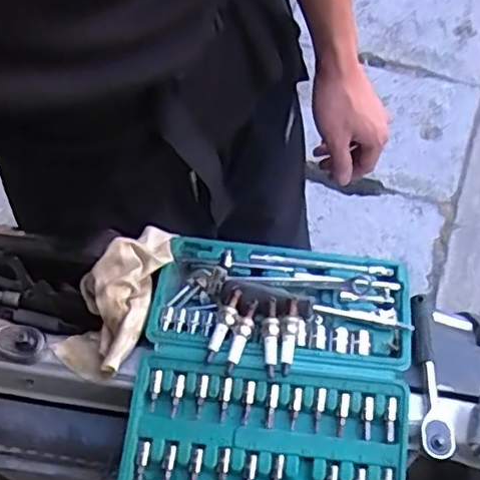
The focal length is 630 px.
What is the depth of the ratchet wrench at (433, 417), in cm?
54.7
